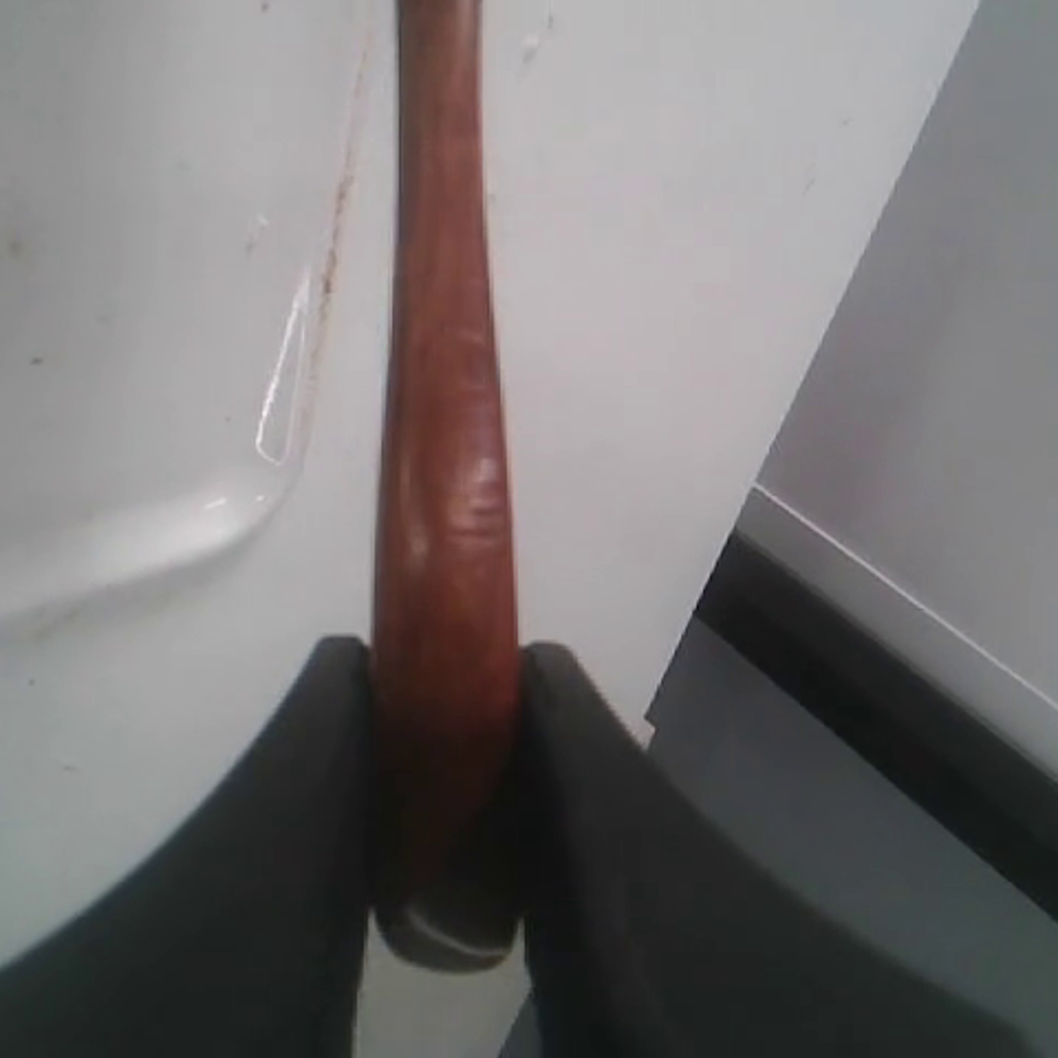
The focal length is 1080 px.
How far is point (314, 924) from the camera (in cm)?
7.1
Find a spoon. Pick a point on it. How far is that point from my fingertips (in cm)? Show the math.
Where the fingertips would meet: at (439, 769), depth ≈ 12.0 cm
Spoon: at (444, 441), depth ≈ 10.7 cm
Forward = object depth - fingertip depth = 10.7 - 12.0 = -1.3 cm
Right of the fingertips ≈ 0.0 cm
Down from the fingertips ≈ -3.6 cm
Total distance = √(forward² + right² + down²) = √((-1.3)² + 0.0² + (-3.6)²) = 3.8 cm
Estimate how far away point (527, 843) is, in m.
0.080
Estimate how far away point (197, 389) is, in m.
0.287
